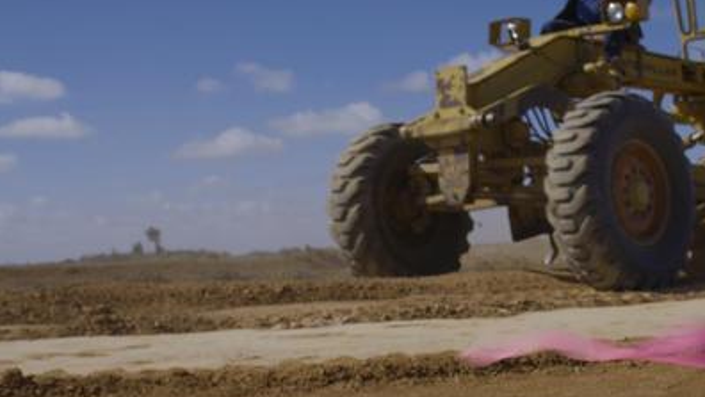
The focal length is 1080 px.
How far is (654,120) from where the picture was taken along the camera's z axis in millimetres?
9152

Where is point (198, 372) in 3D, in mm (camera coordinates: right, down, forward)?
(-733, 834, 5253)

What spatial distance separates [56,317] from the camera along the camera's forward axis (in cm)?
860

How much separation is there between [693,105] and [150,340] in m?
7.46

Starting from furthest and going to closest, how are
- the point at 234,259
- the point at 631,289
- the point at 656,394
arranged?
the point at 234,259, the point at 631,289, the point at 656,394

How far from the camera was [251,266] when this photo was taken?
2073 cm

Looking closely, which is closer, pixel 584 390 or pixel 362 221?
pixel 584 390

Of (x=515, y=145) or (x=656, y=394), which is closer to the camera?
(x=656, y=394)

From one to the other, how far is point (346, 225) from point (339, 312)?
115 inches

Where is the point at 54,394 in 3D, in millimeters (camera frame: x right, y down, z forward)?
(-1350, 890, 5045)

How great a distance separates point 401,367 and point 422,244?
233 inches

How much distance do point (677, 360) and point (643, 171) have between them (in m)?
6.44

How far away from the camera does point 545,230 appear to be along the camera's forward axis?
10.7 metres

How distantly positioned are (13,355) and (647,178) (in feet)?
17.8

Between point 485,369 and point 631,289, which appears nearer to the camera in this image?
point 485,369

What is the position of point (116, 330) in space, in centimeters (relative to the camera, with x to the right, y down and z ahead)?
(-159, 89, 748)

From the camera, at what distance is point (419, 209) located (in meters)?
10.7

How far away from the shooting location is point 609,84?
10.2m

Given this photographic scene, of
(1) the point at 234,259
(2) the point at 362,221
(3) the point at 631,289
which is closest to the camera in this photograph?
(3) the point at 631,289

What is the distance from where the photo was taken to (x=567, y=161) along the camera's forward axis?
27.5 feet

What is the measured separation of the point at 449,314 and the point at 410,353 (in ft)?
5.99

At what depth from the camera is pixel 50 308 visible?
8.99 m

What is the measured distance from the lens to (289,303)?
9.30 m
